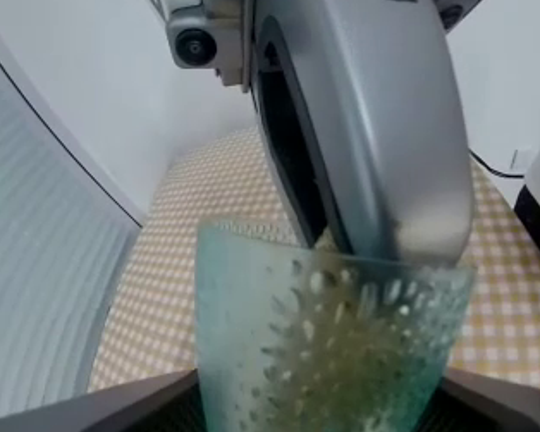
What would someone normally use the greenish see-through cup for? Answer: It is normally used for holding drinks.
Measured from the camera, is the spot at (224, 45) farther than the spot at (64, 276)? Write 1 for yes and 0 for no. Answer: 0
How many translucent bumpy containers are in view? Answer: There is one translucent bumpy container.
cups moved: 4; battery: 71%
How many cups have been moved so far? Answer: 4 cups have been moved so far.
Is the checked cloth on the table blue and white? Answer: No, it's yellowish-tan and white.
